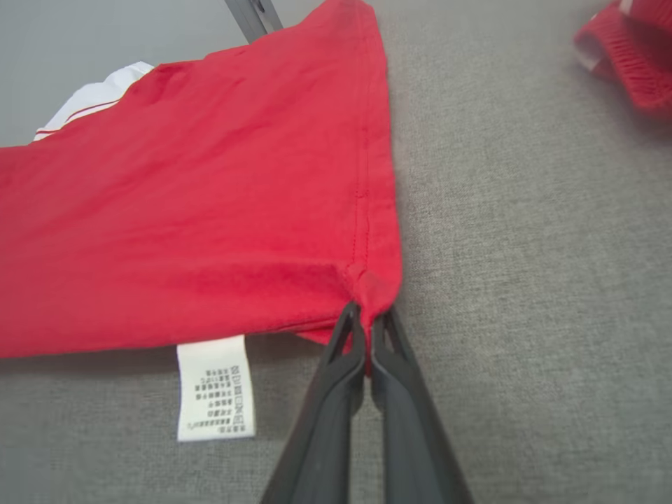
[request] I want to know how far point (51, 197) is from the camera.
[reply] 257 millimeters
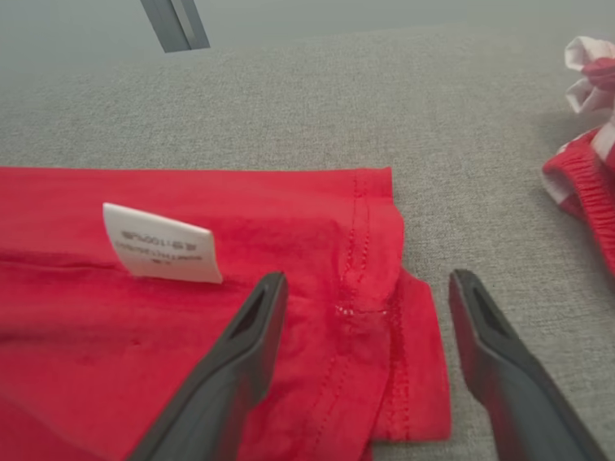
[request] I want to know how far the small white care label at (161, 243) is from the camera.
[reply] 104 millimeters
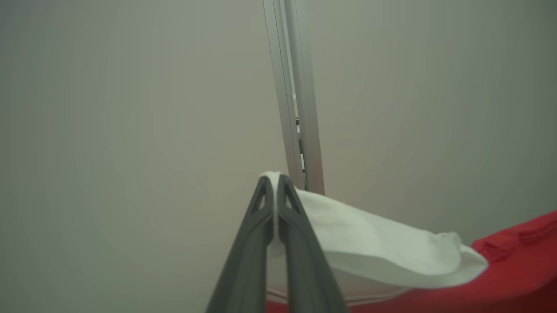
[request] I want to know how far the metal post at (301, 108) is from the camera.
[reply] 432 millimeters
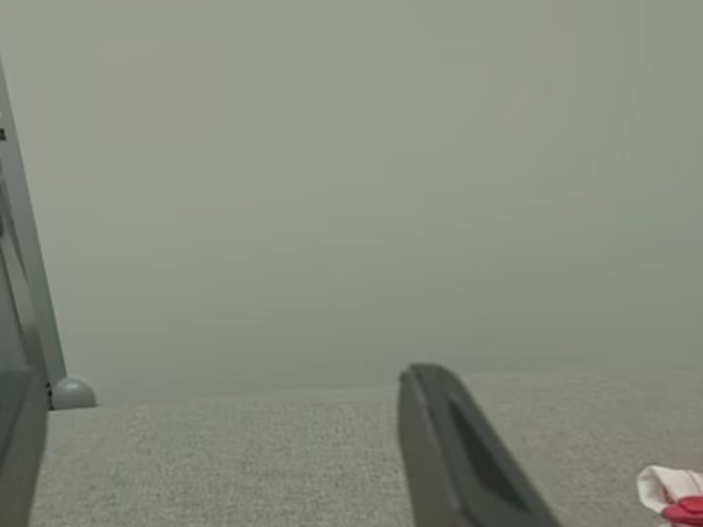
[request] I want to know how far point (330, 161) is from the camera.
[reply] 726 millimeters
